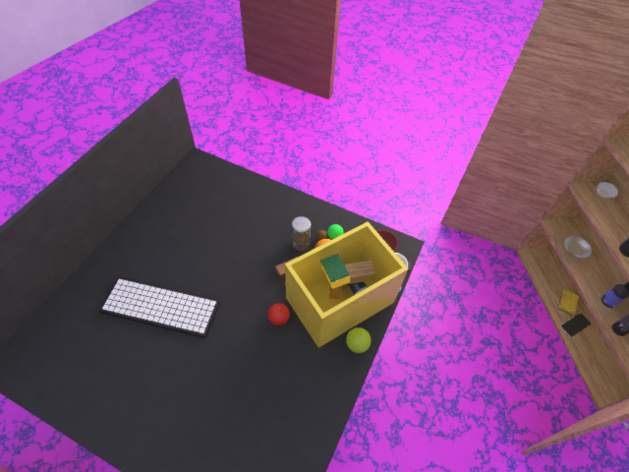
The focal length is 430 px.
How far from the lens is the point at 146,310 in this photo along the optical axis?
4.489ft

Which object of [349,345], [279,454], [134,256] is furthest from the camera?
[134,256]

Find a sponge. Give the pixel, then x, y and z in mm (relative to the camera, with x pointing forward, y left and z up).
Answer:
[335, 270], at (1276, -63, -104)

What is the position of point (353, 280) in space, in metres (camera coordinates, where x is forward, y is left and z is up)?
(1.355, -0.122, -0.141)

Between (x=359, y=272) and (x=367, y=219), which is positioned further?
(x=367, y=219)

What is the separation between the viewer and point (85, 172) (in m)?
1.33

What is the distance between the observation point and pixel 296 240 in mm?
1487

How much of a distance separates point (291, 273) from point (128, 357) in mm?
562

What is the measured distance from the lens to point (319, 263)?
1346 mm

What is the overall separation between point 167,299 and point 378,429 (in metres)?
1.07

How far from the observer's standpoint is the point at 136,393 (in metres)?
1.24

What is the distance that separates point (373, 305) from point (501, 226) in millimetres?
1289

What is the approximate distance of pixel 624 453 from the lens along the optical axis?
181.7 cm

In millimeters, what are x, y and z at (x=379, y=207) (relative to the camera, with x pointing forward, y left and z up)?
(2527, -384, 165)

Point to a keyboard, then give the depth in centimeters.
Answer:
[160,307], 137.6 centimeters

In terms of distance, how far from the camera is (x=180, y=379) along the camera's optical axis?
126.7cm

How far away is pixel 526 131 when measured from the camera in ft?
5.98

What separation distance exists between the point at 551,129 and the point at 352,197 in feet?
3.66

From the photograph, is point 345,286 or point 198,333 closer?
point 198,333

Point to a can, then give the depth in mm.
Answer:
(301,233), 1446 mm
